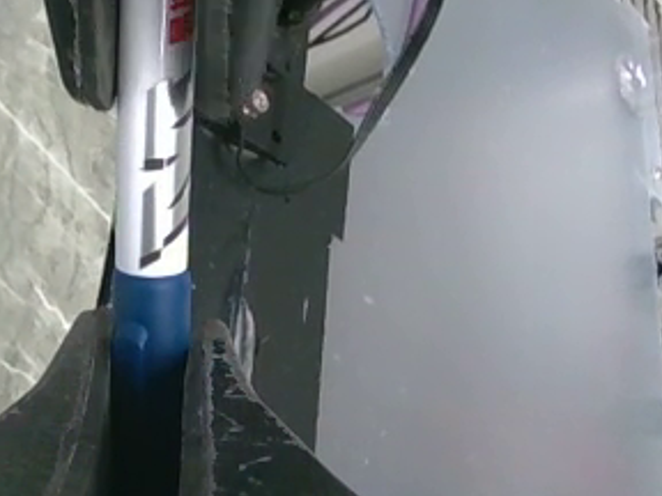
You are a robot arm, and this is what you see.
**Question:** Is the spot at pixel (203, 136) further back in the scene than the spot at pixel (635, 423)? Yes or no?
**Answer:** No.

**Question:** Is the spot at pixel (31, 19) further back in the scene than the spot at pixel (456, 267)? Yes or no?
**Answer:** No.

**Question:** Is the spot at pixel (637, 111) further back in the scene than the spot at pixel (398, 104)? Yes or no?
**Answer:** Yes.

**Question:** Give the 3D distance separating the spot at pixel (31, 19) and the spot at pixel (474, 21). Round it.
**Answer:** roughly 35 cm

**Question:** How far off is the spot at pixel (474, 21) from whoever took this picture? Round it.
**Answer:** The spot at pixel (474, 21) sits about 60 cm away.

